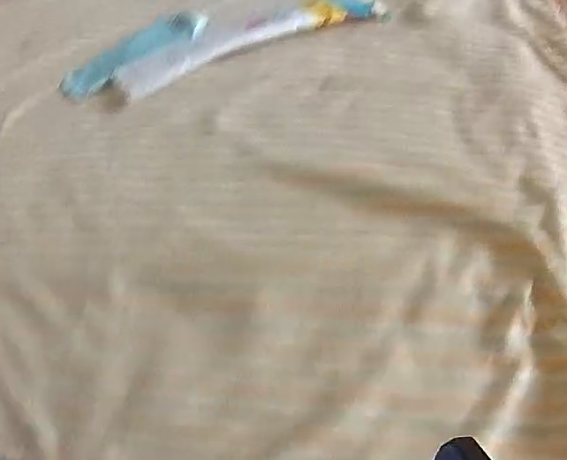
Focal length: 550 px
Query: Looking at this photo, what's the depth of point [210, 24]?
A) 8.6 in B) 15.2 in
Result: B) 15.2 in
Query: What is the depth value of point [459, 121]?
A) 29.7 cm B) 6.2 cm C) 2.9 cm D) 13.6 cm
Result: A) 29.7 cm
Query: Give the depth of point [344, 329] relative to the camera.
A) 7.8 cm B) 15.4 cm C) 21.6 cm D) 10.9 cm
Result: C) 21.6 cm
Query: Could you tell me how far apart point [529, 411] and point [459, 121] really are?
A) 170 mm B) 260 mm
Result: A) 170 mm
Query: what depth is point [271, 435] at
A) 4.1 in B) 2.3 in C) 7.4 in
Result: C) 7.4 in
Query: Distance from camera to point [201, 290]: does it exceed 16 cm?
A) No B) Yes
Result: B) Yes
